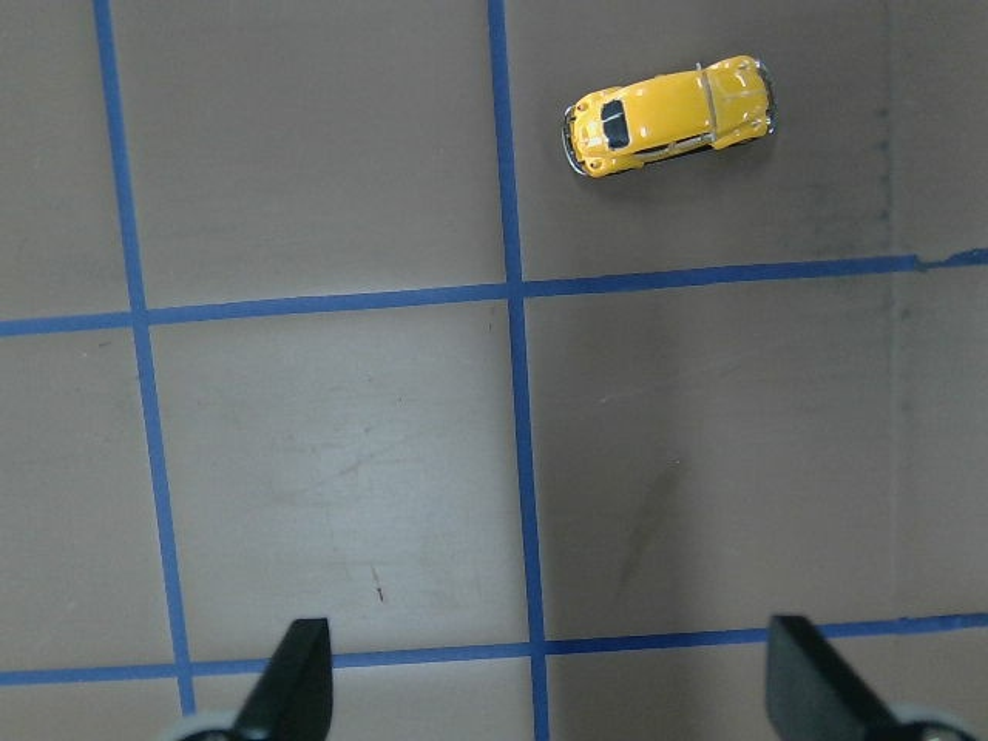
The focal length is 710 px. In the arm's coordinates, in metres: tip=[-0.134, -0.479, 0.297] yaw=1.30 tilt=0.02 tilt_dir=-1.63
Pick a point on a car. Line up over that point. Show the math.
Car: pixel (718, 107)
Going straight down, the gripper lands at: (525, 410)
Offset right in the picture ≈ 0.110 m
Offset up in the picture ≈ 0.179 m
Picture right, in the arm's axes = (cos(yaw), sin(yaw)) = (cos(1.30), sin(1.30)) = (0.267, 0.964)
Picture up, in the arm's axes = (-sin(yaw), cos(yaw)) = (-0.964, 0.267)
Move = offset right · picture right + offset up · picture up = 0.110 · (0.267, 0.964) + 0.179 · (-0.964, 0.267) = (-0.143, 0.154) m
Target = tip + move = (-0.134, -0.479) + (-0.143, 0.154) = (-0.277, -0.325) m
Distance to move = √((-0.143)² + 0.154²) = 0.210 m
Lined up before the move (within 0.02 m)? 0.210 ≥ 0.02, so no
